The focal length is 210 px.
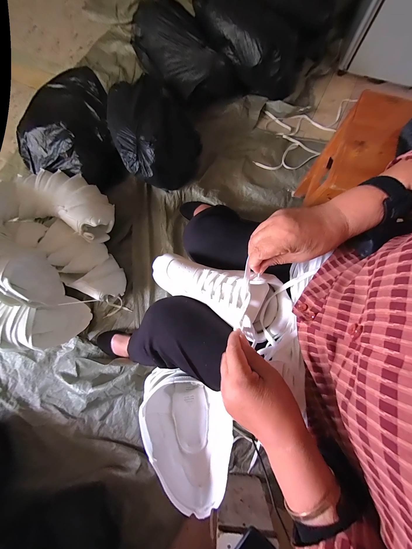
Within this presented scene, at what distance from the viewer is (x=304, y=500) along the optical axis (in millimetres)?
208

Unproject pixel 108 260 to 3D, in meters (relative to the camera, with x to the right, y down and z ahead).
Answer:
(-0.361, -0.053, 0.779)

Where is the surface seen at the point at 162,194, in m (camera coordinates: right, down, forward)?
(-0.179, -0.329, 0.865)

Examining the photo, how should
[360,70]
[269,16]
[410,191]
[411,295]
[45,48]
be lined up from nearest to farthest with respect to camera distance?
[411,295], [410,191], [269,16], [45,48], [360,70]

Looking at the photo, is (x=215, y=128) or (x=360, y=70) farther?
(x=360, y=70)

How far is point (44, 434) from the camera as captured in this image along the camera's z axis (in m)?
0.727

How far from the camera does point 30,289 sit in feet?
2.166

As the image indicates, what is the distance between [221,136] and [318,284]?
896mm

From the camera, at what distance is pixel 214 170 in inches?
35.82

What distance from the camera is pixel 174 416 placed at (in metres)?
0.464

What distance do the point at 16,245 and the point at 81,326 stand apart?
0.339 metres

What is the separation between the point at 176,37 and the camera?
825mm

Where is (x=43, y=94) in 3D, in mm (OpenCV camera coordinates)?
(-587, -653, 760)

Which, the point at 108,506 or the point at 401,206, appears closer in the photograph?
the point at 401,206

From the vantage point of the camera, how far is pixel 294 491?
21.8 cm

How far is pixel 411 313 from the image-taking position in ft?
0.548

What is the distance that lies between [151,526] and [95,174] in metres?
1.241

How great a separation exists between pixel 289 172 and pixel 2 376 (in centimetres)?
139.6

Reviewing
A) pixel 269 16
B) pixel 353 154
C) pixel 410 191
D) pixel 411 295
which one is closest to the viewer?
pixel 411 295

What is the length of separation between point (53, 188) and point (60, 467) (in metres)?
0.955

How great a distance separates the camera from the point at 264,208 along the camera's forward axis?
0.857m

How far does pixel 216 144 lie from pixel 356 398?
1003mm
